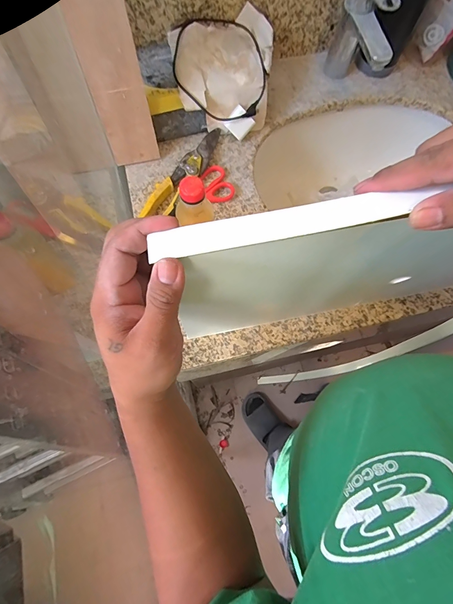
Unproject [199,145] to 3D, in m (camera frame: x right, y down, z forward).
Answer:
(-0.050, -0.287, 0.588)

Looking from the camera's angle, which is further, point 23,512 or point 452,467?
point 23,512

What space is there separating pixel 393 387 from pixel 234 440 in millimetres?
1086

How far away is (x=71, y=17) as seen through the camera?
1.362 ft

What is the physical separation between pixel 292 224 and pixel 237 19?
587 millimetres

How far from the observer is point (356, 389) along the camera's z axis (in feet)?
1.103

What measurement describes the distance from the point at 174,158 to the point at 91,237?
0.216 meters

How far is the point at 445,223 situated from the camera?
0.652ft

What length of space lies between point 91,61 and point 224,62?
235 mm

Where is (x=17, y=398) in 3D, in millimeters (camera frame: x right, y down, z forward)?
(-416, 192, 631)

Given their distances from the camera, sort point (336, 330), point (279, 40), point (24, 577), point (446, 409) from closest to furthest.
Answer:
1. point (446, 409)
2. point (336, 330)
3. point (279, 40)
4. point (24, 577)

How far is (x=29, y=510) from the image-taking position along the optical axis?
47.74 inches

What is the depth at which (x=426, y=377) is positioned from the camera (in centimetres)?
30.0

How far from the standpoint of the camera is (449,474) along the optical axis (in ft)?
0.641

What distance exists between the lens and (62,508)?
1286 mm

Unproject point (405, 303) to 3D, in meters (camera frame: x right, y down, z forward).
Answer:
(0.296, 0.003, 0.530)

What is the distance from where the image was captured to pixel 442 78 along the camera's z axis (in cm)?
68.3

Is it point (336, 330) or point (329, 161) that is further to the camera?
point (329, 161)

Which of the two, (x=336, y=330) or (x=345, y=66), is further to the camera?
(x=345, y=66)

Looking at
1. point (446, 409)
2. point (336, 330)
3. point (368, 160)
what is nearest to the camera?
point (446, 409)

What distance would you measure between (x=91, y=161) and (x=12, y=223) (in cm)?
43.2

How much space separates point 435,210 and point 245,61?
1.776 feet

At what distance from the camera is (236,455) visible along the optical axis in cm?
125.5
